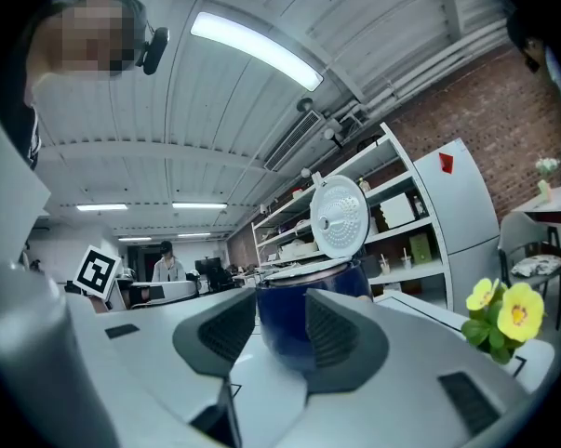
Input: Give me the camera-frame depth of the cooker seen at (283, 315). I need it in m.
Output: 0.227m
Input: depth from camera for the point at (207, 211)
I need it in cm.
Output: 393.9cm
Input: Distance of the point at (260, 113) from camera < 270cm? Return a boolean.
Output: true
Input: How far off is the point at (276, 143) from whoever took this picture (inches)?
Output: 85.7in
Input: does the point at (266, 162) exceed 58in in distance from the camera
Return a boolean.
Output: true
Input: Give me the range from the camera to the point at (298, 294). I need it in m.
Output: 0.228m
